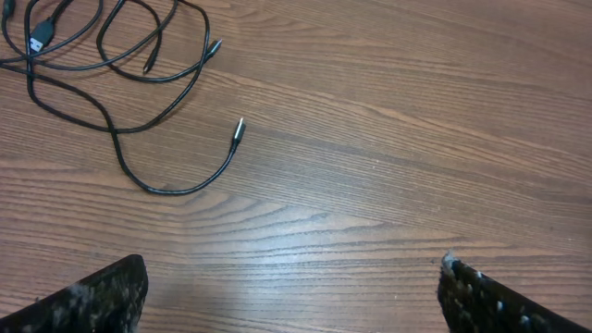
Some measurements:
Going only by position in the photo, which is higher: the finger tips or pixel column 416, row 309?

the finger tips

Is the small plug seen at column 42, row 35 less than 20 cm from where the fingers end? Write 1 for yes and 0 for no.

0

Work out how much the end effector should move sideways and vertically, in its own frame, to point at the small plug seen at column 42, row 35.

left 30.4 cm, up 5.7 cm

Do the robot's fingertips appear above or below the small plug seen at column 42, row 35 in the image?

below

